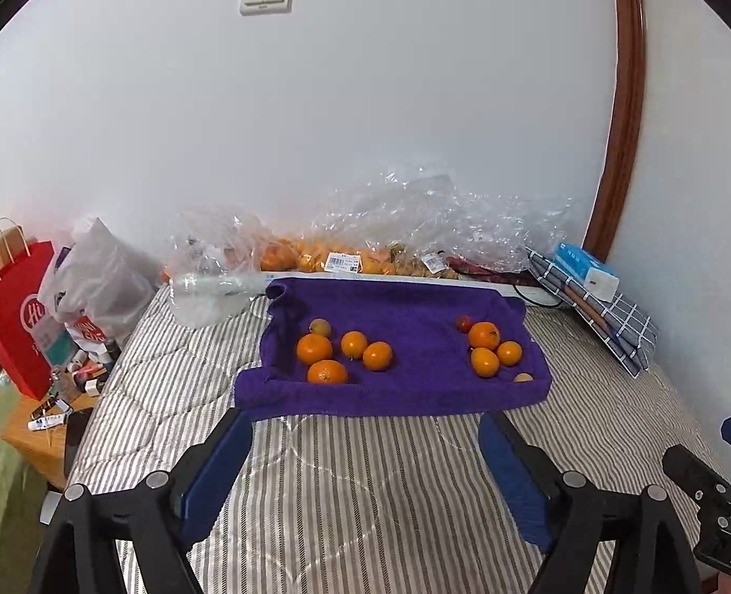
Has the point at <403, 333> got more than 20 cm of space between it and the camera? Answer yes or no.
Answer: yes
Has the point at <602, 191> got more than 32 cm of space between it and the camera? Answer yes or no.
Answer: yes
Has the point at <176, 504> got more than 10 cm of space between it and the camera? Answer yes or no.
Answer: no
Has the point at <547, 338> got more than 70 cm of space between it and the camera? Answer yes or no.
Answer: no
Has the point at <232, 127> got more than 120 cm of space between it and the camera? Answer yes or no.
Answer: no
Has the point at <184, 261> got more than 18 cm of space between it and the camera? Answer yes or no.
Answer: yes
